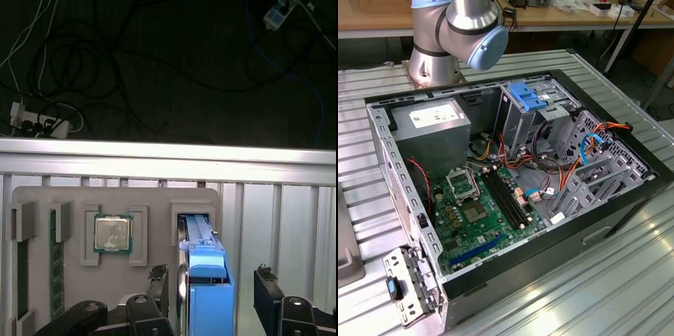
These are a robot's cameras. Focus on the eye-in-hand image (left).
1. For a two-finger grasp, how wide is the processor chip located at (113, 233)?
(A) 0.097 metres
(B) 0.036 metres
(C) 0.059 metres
B
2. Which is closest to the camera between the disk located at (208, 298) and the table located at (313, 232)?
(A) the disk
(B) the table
A
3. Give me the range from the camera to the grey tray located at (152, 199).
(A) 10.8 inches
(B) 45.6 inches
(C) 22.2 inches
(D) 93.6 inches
A
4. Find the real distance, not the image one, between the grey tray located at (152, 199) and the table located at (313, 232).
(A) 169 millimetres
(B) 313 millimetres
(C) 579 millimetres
A
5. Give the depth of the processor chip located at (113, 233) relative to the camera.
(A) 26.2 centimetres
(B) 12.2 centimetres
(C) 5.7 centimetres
A
